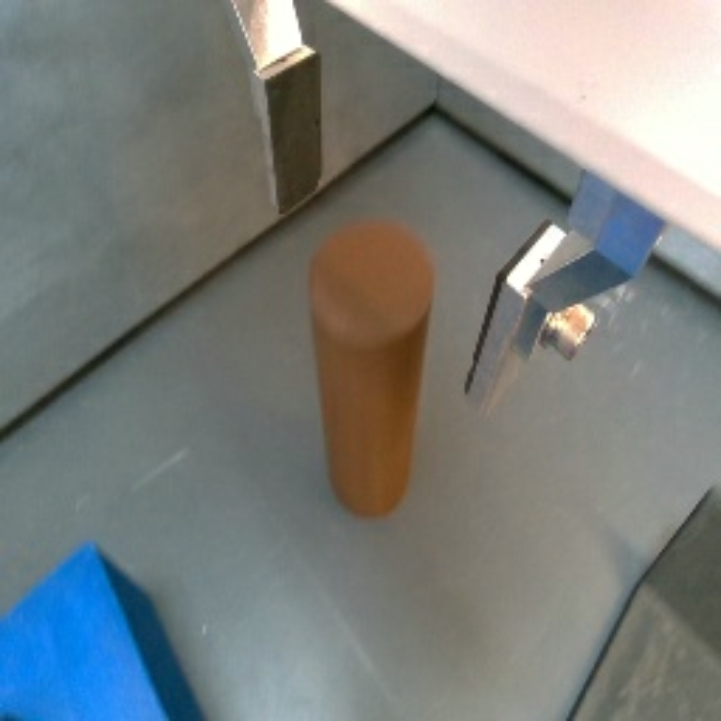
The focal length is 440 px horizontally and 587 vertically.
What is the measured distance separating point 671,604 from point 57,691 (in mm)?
226

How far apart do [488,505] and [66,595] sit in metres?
0.173

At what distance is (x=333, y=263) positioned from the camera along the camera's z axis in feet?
0.465

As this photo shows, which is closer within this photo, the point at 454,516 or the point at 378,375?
the point at 378,375

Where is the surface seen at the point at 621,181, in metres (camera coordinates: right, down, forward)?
(0.041, -0.021, 0.066)

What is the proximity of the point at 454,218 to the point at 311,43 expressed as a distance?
132mm

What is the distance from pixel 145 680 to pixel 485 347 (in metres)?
0.128

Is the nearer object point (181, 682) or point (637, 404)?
point (181, 682)

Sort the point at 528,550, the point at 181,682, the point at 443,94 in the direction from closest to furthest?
1. the point at 181,682
2. the point at 528,550
3. the point at 443,94

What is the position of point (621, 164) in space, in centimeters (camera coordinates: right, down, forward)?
(4.0, -2.2, 6.5)

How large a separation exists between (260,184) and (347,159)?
0.070 m

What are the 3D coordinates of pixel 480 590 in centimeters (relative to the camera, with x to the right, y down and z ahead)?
(5.6, 7.4, 19.2)

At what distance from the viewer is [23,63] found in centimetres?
22.2

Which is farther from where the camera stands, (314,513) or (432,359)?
(432,359)

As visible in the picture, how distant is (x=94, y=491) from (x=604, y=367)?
273 mm

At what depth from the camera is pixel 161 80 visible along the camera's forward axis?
0.254 metres

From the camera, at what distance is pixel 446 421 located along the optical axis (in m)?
0.231

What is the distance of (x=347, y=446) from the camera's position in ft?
0.553

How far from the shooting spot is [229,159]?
27.6 centimetres

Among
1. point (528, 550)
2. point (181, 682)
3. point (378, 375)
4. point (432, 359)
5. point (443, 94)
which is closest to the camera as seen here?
point (378, 375)

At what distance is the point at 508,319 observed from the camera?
0.366 ft

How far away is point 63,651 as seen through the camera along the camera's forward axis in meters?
0.139

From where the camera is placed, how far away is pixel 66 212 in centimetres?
23.5
